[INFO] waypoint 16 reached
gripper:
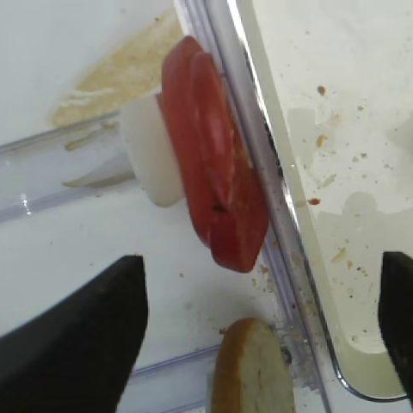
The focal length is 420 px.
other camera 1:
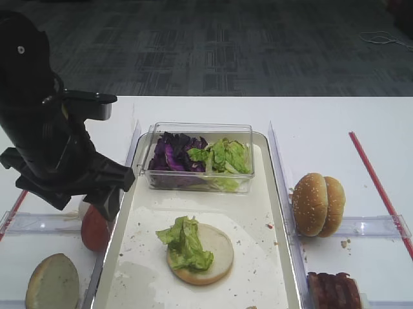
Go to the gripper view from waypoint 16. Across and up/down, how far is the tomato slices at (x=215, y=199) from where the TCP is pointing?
0.7 inches to the left, 0.5 inches up
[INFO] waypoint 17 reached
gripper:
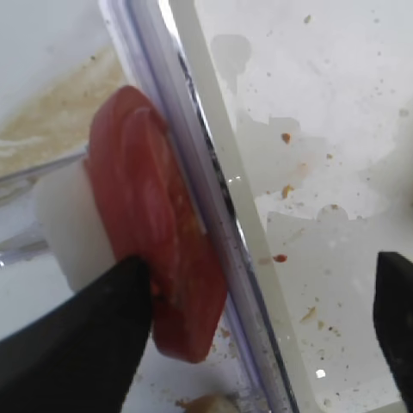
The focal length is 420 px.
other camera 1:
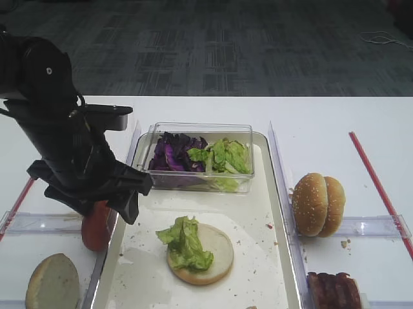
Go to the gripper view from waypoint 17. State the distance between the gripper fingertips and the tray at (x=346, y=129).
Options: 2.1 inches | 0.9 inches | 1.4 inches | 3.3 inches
3.3 inches
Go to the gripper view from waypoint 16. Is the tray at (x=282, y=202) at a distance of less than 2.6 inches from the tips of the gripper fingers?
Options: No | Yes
No
